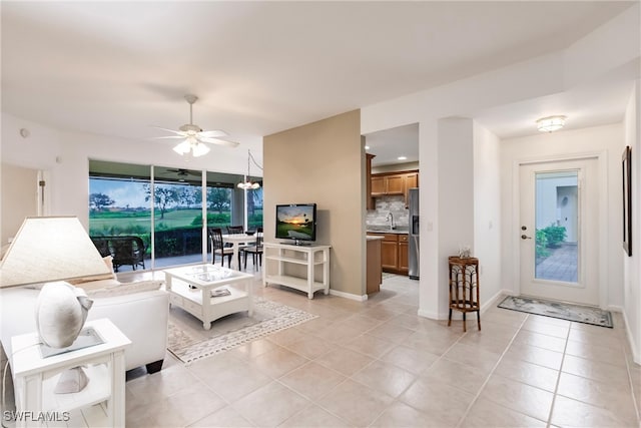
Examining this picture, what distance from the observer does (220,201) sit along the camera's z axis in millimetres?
7938

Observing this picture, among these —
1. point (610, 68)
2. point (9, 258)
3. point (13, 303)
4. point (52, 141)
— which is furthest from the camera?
point (52, 141)

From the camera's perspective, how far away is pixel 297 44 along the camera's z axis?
103 inches

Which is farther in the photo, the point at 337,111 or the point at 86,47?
the point at 337,111

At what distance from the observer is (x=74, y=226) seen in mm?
1672

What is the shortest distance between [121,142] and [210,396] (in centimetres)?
591

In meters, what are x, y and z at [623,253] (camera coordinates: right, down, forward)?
(3.60, 0.46, 3.53)

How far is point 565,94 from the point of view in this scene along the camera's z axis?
2777 millimetres

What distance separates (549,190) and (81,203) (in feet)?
26.1

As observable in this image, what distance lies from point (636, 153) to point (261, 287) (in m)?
4.73

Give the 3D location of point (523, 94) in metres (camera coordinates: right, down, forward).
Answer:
(1.99, -1.17, 2.92)

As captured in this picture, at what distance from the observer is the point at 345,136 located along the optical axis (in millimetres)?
4418

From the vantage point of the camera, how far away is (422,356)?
2.62m

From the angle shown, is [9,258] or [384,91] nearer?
[9,258]

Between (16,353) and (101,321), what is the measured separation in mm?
441

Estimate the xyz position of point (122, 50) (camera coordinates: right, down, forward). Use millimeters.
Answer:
(-1799, -1485, 2705)

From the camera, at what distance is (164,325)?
2367 mm

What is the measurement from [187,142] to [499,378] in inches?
159

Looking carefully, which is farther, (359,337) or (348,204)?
(348,204)

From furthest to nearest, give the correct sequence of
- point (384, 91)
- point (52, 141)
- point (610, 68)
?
1. point (52, 141)
2. point (384, 91)
3. point (610, 68)

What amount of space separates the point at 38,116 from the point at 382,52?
5.33 metres

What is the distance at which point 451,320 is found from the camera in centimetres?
339

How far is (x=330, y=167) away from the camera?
4613mm
